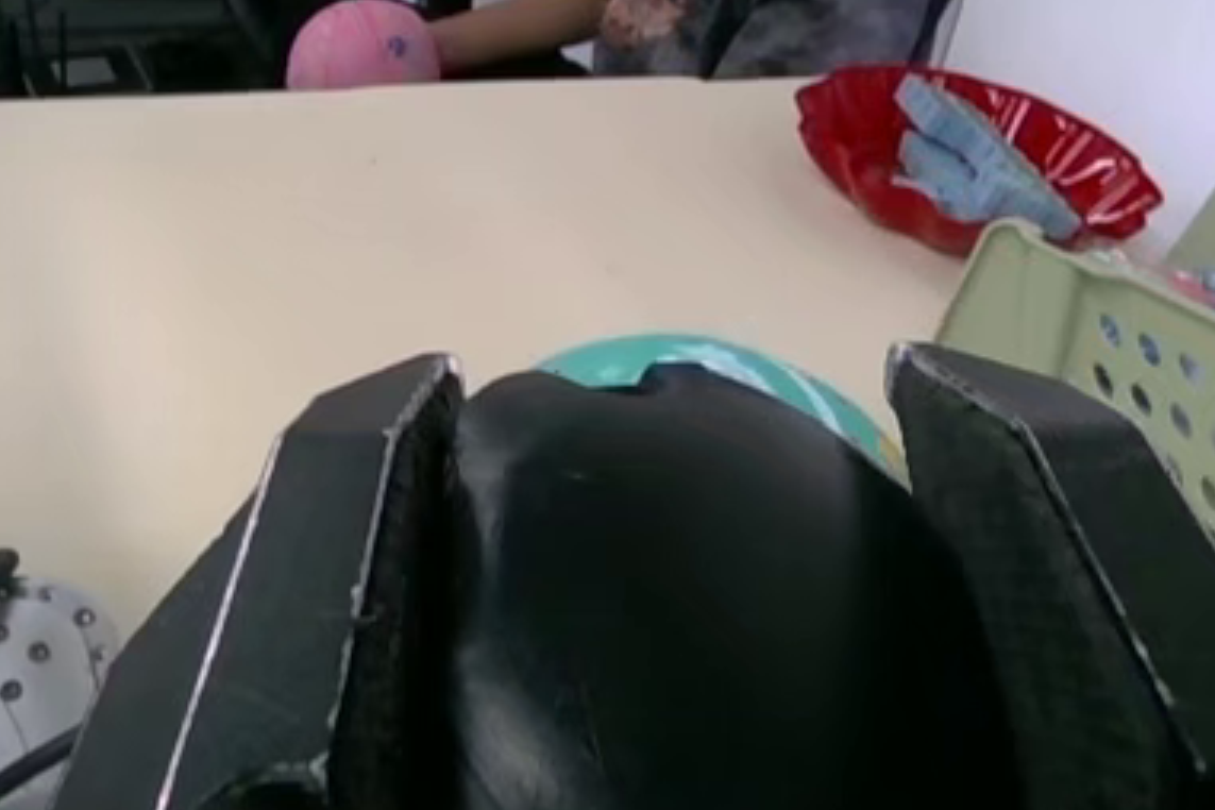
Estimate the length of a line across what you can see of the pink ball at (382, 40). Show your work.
Physical size ≈ 14.1 cm
Edge pixels: (295, 47), (432, 37)
Size in pixels = √((432 - 295)² + (47 - 37)²) = 137 px
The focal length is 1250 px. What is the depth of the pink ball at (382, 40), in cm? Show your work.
Distance from the camera = focal length · physical size / size in pixels = 1250 · 14.1 / 137 = 128.6 cm
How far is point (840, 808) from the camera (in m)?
0.069
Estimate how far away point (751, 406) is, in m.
0.090
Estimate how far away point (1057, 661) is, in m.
0.069
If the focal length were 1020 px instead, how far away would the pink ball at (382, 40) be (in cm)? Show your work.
Distance from the camera = focal length · physical size / size in pixels = 1020 · 14.1 / 137 = 105.0 cm
